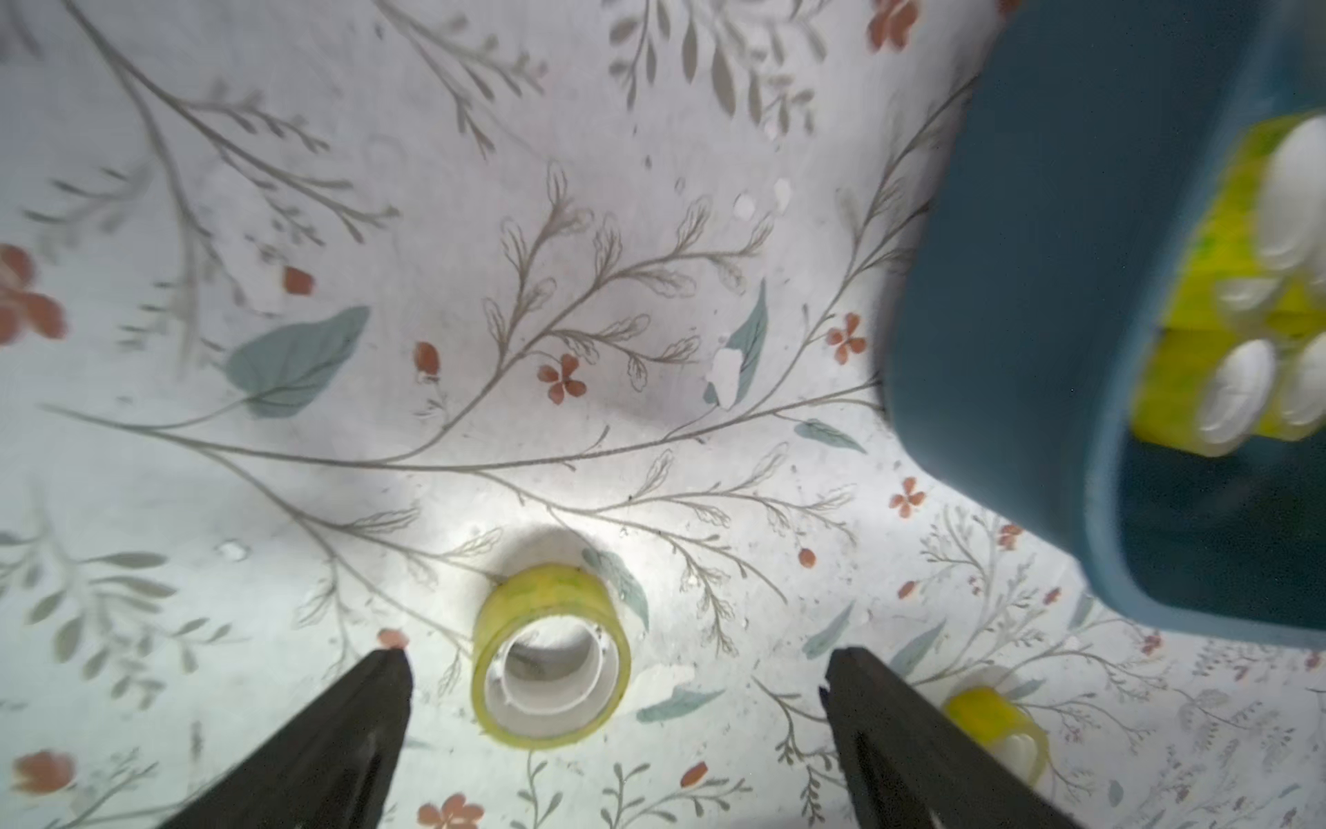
### Camera-frame coordinates of the tape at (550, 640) (x forward, y right, z down), in inches?
(5.4, -0.9, 2.5)

### Measured from the camera, what are the coordinates of the yellow roll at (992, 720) along x forward, y right, z down? Please use inches.
(7.5, 5.9, 4.7)

